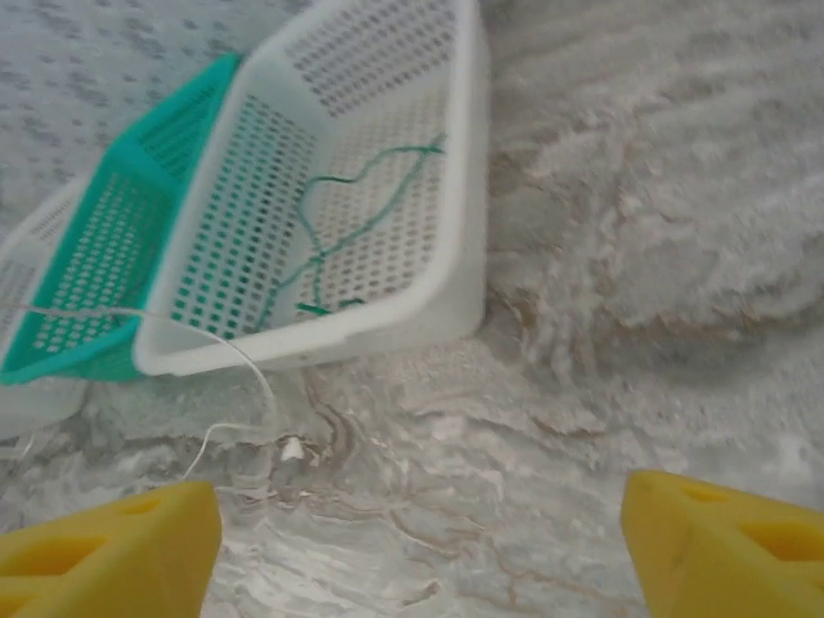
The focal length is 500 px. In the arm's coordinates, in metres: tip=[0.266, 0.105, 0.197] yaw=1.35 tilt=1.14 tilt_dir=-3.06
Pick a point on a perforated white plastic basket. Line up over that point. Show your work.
Perforated white plastic basket: at (469, 168)
Going straight down, the gripper lands at: (650, 585)
Gap right in the picture ≈ -0.015 m
Gap up in the picture ≈ 0.177 m
Picture right, in the arm's axes = (cos(yaw), sin(yaw)) = (cos(1.35), sin(1.35)) = (0.219, 0.976)
Picture up, in the arm's axes = (-sin(yaw), cos(yaw)) = (-0.976, 0.219)
Move = gap right · picture right + gap up · picture up = -0.015 · (0.219, 0.976) + 0.177 · (-0.976, 0.219) = (-0.176, 0.024) m
New position = tip + move = (0.266, 0.105) + (-0.176, 0.024) = (0.090, 0.129) m
Distance to move = √((-0.176)² + 0.024²) = 0.178 m
Lined up before moving (within 0.02 m)? 0.178 ≥ 0.02, so no
